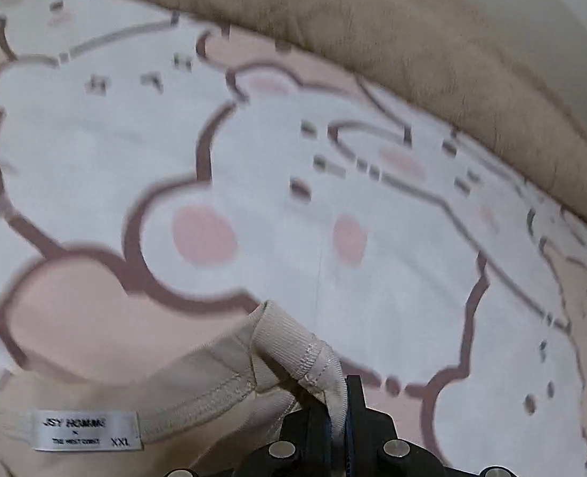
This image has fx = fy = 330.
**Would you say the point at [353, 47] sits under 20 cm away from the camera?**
no

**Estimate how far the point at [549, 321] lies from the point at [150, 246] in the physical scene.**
Around 39.5 cm, point to point.

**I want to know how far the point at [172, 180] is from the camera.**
21.9 cm, roughly.

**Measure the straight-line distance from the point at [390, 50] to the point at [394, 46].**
About 0.9 cm, straight-line.

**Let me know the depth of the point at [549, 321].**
Its depth is about 27.9 cm.

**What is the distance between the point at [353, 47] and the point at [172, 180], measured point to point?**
Around 35.5 cm, point to point.

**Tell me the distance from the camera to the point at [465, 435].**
It's 17.2 cm away.

